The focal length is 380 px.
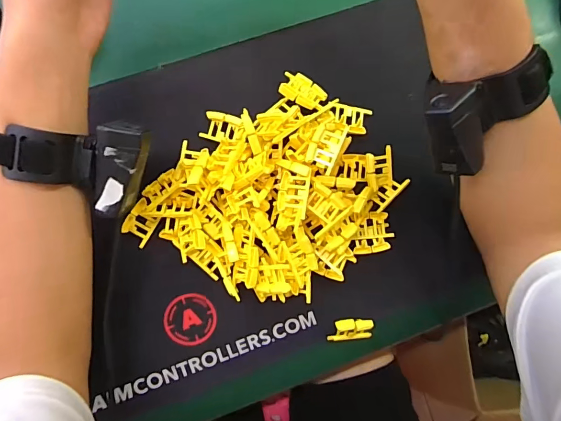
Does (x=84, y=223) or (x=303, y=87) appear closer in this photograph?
(x=84, y=223)

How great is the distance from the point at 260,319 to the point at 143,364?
0.377ft

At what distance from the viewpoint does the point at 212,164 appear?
32.7 cm

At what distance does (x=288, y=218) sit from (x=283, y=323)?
0.349 ft

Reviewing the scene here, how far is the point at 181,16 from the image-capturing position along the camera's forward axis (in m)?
0.39

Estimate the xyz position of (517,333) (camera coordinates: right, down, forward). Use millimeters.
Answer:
(173, 90, 279)

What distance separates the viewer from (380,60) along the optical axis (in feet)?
1.31

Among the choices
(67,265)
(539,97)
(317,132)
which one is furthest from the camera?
(317,132)

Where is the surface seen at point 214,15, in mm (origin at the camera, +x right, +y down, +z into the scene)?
(-70, -206, 404)

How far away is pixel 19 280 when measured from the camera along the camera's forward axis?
25.6 cm

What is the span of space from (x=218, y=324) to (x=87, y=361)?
4.44 inches

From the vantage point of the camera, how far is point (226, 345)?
361mm

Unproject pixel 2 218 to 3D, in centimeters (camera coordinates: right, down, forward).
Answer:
(-18.5, 0.6, 25.4)

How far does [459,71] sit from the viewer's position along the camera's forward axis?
261 mm

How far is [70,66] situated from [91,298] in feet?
0.59

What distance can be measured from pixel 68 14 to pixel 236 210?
181 mm

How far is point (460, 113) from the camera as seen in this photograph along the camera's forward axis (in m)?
0.23

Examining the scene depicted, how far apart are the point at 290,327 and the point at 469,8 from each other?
0.952ft

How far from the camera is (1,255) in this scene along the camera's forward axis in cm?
25.4

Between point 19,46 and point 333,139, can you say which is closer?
point 19,46

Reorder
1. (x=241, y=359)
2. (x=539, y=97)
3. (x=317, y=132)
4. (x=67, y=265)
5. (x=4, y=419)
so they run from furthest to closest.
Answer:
(x=241, y=359) > (x=317, y=132) > (x=67, y=265) > (x=539, y=97) > (x=4, y=419)

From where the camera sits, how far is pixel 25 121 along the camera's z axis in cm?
24.9
